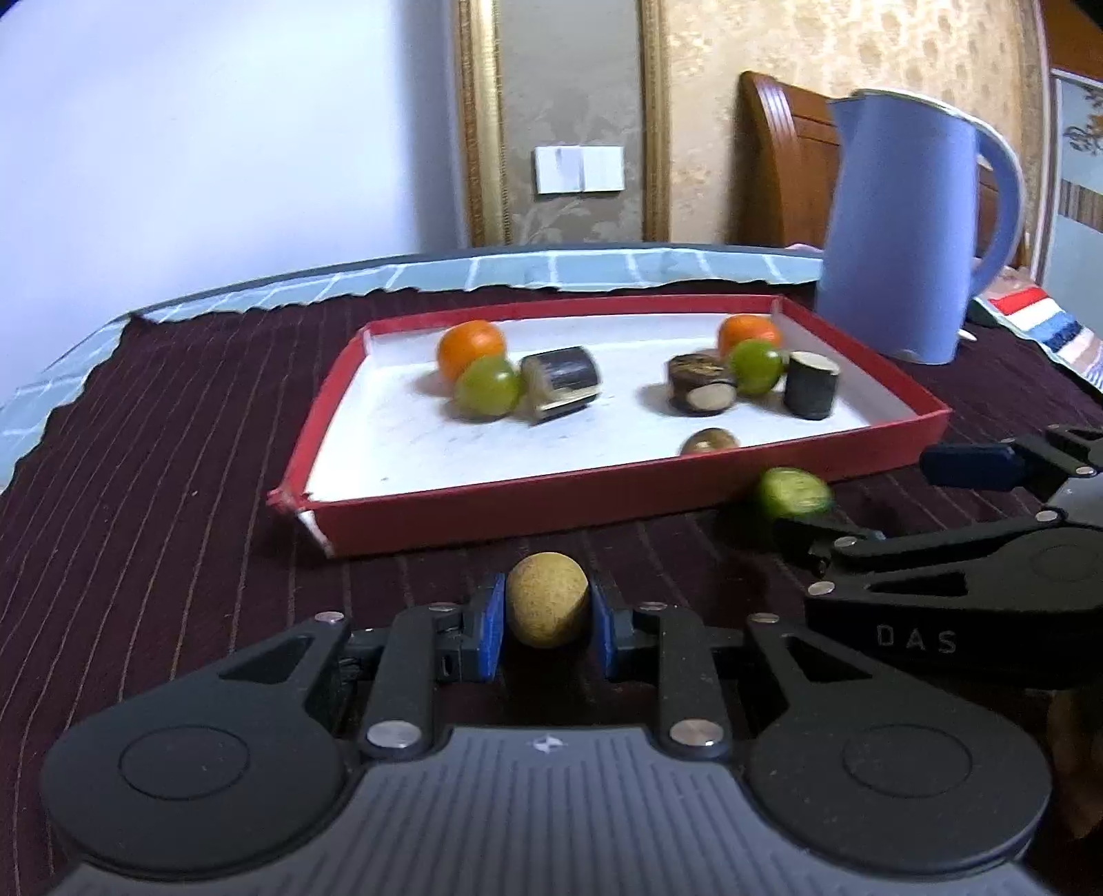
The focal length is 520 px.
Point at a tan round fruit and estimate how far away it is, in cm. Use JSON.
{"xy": [549, 600], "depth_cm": 13.9}
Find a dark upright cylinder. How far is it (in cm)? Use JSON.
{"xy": [812, 385], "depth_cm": 25.8}
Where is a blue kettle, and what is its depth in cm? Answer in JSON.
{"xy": [904, 235], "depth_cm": 31.2}
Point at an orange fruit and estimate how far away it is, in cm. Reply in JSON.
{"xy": [471, 347], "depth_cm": 28.7}
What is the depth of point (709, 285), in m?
0.457
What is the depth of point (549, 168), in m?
0.824
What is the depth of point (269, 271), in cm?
83.8
